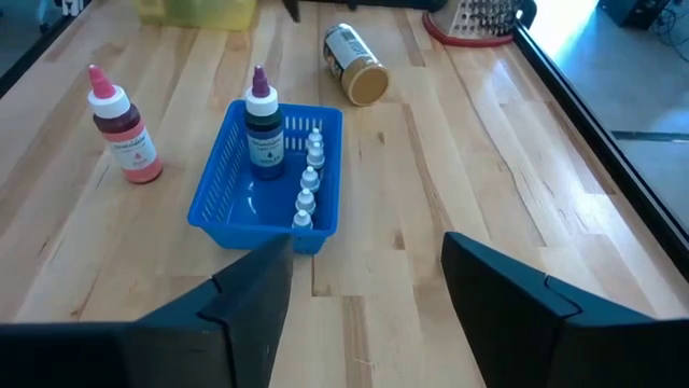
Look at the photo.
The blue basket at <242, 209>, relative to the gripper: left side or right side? Left.
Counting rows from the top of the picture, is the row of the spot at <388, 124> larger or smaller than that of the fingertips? Smaller.
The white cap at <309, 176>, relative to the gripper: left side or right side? Left.
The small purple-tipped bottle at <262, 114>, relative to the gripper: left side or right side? Left.
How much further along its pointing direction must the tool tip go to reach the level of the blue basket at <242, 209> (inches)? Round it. 9 in.
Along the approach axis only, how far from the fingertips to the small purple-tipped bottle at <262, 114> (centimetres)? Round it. 21 cm.
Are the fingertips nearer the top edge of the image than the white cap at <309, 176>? No.
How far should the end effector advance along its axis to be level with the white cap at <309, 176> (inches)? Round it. 8 in.
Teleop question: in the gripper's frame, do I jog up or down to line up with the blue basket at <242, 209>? Down.
